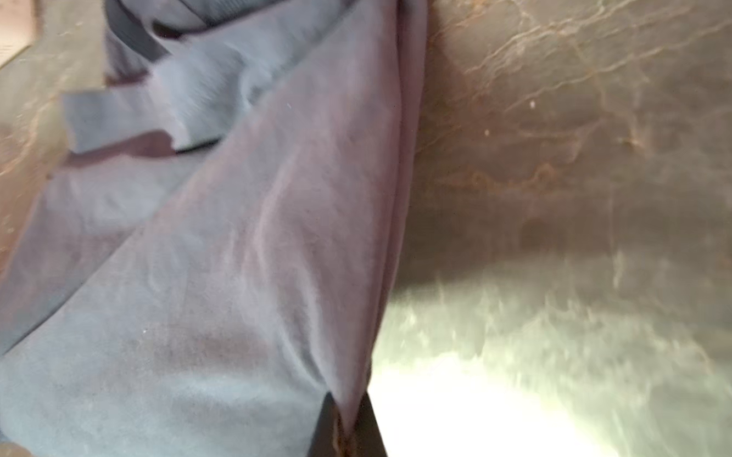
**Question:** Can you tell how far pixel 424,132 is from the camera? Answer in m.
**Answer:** 0.160 m

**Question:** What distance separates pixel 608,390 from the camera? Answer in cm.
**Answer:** 13.6 cm

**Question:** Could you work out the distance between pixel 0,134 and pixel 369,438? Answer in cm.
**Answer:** 54.0 cm

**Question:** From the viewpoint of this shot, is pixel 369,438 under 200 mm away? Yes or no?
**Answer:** yes

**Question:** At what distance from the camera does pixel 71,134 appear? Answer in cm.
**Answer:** 24.3 cm

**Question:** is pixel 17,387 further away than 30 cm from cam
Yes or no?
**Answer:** no

